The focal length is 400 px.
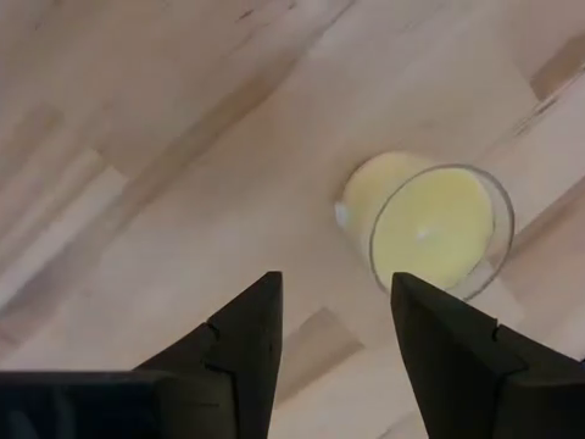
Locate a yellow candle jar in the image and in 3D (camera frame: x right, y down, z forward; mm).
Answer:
(432, 226), at (47, 2, 132)

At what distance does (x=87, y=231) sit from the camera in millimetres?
153

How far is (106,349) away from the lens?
170 mm

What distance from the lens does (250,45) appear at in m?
0.14

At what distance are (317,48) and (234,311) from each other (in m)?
0.11

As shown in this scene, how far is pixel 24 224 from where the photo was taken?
14.9 cm

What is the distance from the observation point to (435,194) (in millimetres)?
127

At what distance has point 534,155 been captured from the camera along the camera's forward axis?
0.571 ft

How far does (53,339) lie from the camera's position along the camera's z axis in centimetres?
16.5

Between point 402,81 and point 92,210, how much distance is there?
13.0 centimetres

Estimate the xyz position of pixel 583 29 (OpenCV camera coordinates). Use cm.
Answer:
(12.0, -7.8, 16.0)

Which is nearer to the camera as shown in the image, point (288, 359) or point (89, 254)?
point (89, 254)

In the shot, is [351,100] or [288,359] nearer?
[351,100]

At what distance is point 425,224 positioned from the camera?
0.13 metres

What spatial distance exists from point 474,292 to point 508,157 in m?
0.07

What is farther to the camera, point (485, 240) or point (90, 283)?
point (90, 283)

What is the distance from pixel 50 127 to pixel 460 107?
157 mm

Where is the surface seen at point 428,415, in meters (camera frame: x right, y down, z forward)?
(0.028, 0.041, 0.081)
